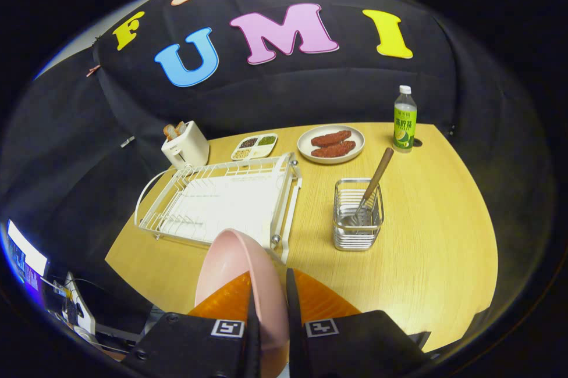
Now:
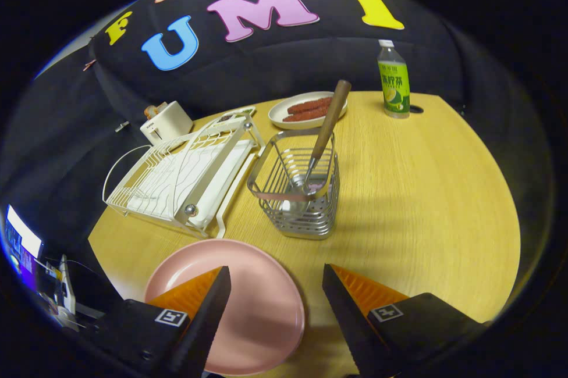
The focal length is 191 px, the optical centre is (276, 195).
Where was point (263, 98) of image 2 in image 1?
[281, 124]
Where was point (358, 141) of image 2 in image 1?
hidden
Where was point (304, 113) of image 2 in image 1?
[329, 147]
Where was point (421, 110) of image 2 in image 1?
[420, 143]
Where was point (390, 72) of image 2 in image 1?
[404, 117]
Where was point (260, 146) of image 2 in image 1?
[298, 178]
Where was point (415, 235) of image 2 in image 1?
[423, 243]
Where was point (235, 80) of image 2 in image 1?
[253, 104]
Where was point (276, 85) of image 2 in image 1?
[292, 112]
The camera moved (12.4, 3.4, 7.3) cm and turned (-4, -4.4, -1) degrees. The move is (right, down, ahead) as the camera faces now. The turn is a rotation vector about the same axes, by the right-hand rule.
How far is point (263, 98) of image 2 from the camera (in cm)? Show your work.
Same point in image 1: (281, 124)
Lens distortion: too large to triangulate
Depth ≈ 65.1 cm
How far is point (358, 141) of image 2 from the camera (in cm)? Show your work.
Same point in image 1: hidden, so can't triangulate
Depth ≈ 30.7 cm
